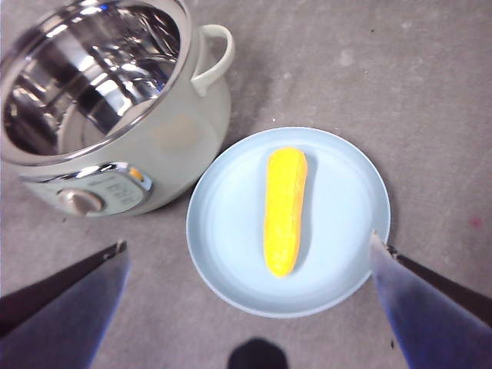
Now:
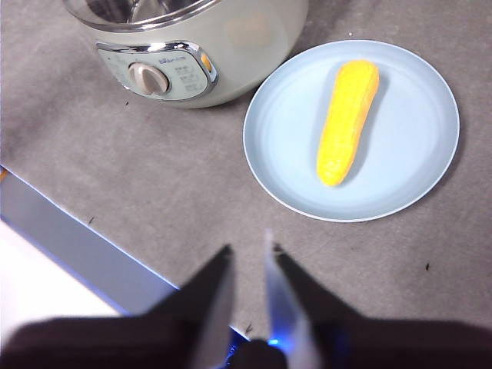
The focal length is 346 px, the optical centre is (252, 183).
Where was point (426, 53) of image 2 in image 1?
[344, 128]
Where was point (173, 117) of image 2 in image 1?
[115, 226]
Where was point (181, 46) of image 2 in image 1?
[109, 167]
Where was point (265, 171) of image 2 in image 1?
[216, 270]
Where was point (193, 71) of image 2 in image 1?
[126, 186]
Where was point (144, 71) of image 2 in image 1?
[75, 195]
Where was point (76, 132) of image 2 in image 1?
[12, 260]
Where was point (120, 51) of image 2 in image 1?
[47, 181]
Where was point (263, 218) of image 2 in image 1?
[222, 322]
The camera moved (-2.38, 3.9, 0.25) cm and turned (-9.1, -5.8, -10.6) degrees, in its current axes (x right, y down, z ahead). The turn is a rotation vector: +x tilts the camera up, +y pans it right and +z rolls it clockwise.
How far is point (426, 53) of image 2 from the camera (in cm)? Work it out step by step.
Match in image 1: (344, 128)
Lens distortion: small
Corrected for the turn = (344, 128) rotated by (9.1, 5.8, 10.6) degrees = (401, 90)
Parallax in y = 90 − 53 = 37 px
Pixels from centre = 90 − 183 = -93 px
Depth = (focal length × move down − pixels from centre × move ahead) / parallax = (346 × 3.9 − (-93) × 0.25) / 37 = (1349.4 − (-23.25)) / 37 = 1372.65 / 37 = 37.1 cm
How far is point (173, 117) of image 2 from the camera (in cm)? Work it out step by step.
Match in image 1: (115, 226)
Lens distortion: small
Corrected for the turn = (115, 226) rotated by (9.1, 5.8, 10.6) degrees = (154, 149)
Parallax in y = 149 − 117 = 32 px
Pixels from centre = 149 − 183 = -34 px
Depth = (focal length × move down − pixels from centre × move ahead) / parallax = (346 × 3.9 − (-34) × 0.25) / 32 = (1349.4 − (-8.5)) / 32 = 1357.9 / 32 = 42.4 cm
